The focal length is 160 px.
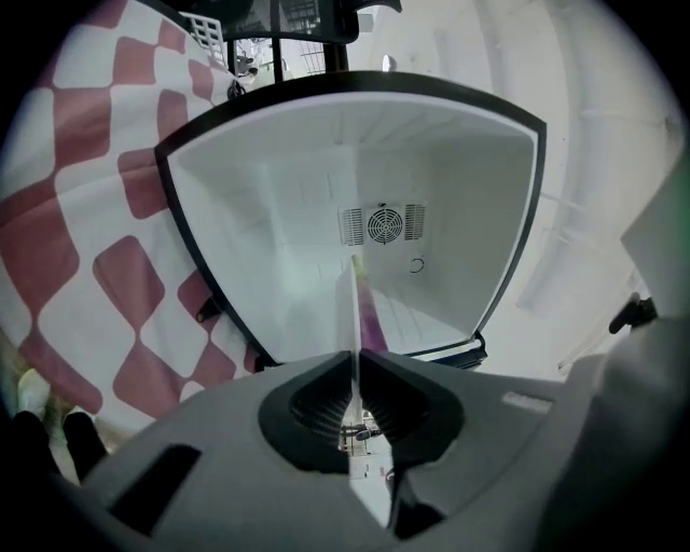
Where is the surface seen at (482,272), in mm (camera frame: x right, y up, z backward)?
(248, 4, -251)

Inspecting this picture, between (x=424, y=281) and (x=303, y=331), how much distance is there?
1.168 ft

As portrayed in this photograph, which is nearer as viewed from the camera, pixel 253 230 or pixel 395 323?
pixel 253 230

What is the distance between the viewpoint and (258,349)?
0.975 feet

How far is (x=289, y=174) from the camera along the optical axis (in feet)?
0.995

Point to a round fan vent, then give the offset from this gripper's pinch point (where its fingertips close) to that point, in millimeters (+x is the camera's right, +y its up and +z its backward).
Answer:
[385, 225], offset (82, 171, -270)

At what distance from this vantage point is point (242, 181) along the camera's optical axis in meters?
0.236

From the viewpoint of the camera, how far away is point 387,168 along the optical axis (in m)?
0.304

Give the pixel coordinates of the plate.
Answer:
(355, 314)

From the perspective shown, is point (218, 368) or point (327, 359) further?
point (218, 368)

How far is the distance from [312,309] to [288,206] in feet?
0.863

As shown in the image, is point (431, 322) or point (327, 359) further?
point (431, 322)

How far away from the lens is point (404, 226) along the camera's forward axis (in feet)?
1.255

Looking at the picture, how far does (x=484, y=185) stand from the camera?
0.651 ft

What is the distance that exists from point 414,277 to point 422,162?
30.7 cm

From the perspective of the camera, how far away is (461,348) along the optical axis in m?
0.294

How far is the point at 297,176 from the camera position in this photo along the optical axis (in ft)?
1.008

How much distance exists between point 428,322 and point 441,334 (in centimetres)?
4.1

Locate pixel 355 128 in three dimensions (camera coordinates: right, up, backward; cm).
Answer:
(1.0, 20.1, -18.0)
